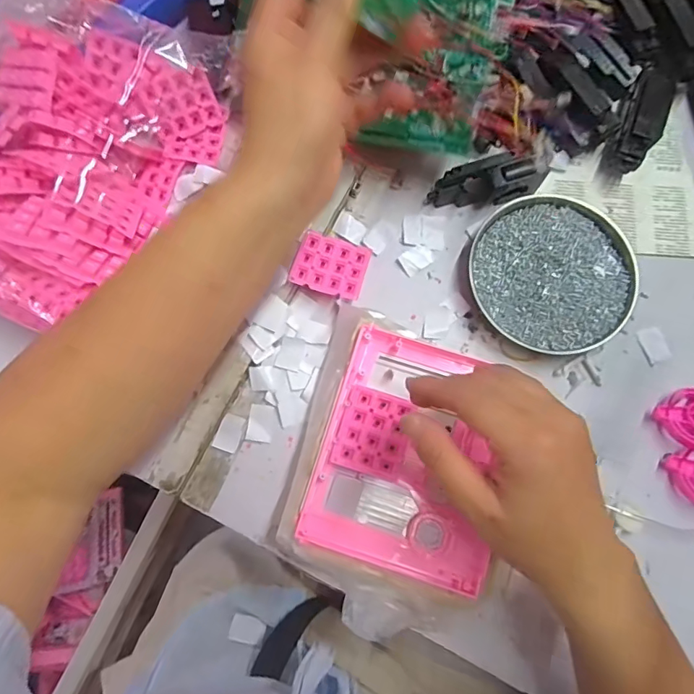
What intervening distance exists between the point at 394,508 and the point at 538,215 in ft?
0.898

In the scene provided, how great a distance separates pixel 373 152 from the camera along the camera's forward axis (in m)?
0.440

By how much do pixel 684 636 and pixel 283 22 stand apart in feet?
1.759

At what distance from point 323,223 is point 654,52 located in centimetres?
33.8

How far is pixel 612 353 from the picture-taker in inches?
15.94

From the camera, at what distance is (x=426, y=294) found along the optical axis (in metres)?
0.415

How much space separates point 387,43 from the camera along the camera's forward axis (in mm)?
266

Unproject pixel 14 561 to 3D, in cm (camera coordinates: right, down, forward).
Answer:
(-16.6, 10.7, 23.8)

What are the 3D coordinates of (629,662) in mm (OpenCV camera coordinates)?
(135, 151, 228)

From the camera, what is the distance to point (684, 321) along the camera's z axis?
0.411 m

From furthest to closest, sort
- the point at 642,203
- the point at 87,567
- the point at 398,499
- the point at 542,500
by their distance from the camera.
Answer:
the point at 87,567
the point at 642,203
the point at 398,499
the point at 542,500

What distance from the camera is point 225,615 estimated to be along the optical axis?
42.1cm

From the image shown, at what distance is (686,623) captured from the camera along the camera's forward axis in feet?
1.288

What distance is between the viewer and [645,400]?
0.396 m

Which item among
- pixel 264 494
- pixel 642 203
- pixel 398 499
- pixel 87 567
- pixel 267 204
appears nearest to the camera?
pixel 267 204

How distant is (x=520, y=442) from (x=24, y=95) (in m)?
0.442

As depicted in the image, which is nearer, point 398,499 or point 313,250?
point 398,499

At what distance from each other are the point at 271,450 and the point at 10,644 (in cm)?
20.5

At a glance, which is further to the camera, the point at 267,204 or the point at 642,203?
the point at 642,203

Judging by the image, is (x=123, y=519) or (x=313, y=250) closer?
(x=313, y=250)

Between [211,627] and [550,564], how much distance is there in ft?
1.043

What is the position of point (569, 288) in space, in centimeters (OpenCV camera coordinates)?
(18.6, -4.9, 40.0)

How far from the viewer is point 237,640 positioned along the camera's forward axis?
410 millimetres
